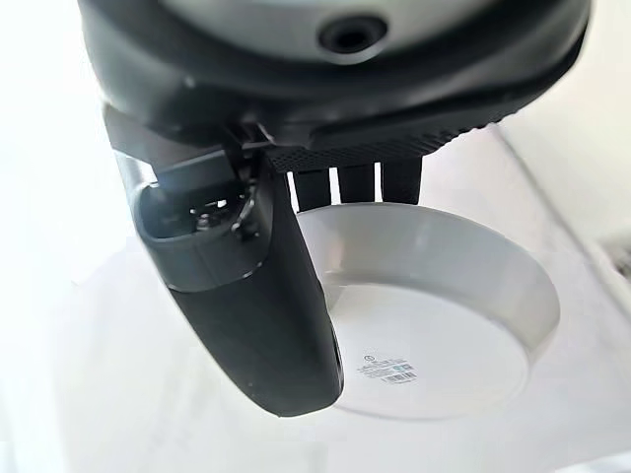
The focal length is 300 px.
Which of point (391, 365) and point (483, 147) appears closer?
point (391, 365)

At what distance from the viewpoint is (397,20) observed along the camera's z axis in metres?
0.041

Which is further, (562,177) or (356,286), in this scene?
(562,177)

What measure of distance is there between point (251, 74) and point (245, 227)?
0.024 metres

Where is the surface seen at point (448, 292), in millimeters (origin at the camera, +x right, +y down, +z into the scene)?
(48, 16, 106)

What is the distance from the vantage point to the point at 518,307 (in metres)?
0.117

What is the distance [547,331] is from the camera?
0.123 meters

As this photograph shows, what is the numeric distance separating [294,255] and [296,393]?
0.038 m

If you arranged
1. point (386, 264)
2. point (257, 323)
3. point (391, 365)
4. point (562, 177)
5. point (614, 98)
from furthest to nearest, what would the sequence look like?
point (562, 177), point (614, 98), point (391, 365), point (386, 264), point (257, 323)

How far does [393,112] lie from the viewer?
5.1 centimetres

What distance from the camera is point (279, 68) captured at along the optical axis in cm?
4.5

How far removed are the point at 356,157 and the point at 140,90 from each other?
0.055m

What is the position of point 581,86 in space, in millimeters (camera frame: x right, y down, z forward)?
(259, -155, 287)

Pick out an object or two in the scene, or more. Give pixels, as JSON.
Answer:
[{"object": "plate", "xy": [445, 336]}]

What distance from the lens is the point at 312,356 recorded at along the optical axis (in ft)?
0.244

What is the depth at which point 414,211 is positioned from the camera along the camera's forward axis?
10.7cm

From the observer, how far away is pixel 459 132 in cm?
6.4

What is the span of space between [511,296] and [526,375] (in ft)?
0.146
